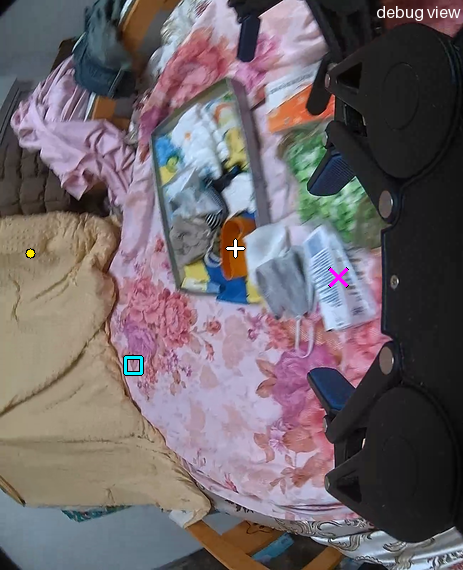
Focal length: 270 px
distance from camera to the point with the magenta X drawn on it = 0.257 meters
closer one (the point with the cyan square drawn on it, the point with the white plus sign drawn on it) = the point with the white plus sign drawn on it
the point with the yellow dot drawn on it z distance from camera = 0.652 meters
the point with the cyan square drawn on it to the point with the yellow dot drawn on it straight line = 0.503 meters
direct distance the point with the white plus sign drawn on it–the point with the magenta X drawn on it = 0.179 meters
